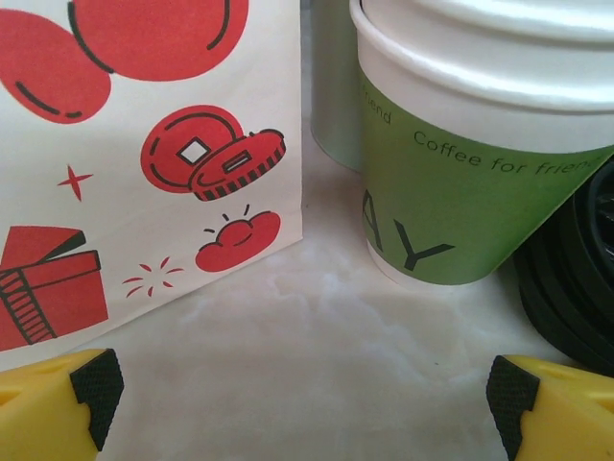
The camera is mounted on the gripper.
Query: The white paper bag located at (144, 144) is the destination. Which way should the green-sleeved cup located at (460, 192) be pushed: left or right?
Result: Left.
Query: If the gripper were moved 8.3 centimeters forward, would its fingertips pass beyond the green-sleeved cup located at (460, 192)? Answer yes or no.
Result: Yes.
